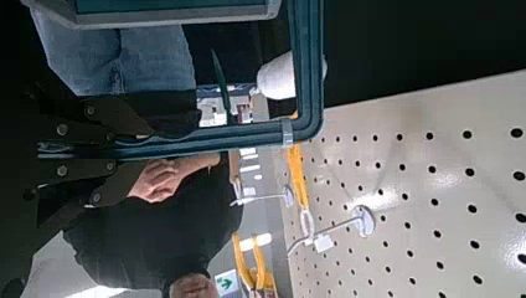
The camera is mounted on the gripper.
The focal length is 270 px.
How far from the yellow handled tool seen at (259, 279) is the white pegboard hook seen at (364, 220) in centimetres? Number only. 22.0
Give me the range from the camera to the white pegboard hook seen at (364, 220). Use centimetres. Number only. 30.6
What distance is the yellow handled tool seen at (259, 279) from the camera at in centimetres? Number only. 43.6
